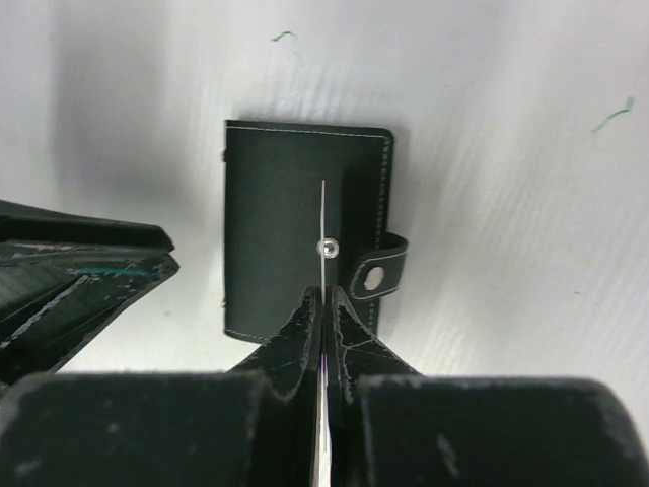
Where along the depth axis is the surface at (x=99, y=289), counting from the camera?
18.2 centimetres
How far is the surface at (x=494, y=96) from where the picture was taken?
17.2 centimetres
distance from the surface at (x=494, y=96) to the surface at (x=99, y=289)?
17.8 centimetres
distance camera the surface at (x=648, y=81)
15.7 centimetres
